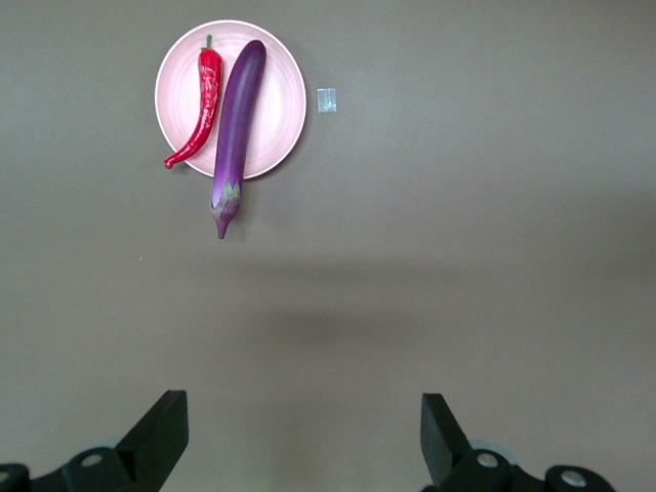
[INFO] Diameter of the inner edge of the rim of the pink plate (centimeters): 18.5
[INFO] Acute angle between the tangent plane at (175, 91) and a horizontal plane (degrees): 22
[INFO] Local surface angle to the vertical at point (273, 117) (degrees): 86
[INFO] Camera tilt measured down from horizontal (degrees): 80
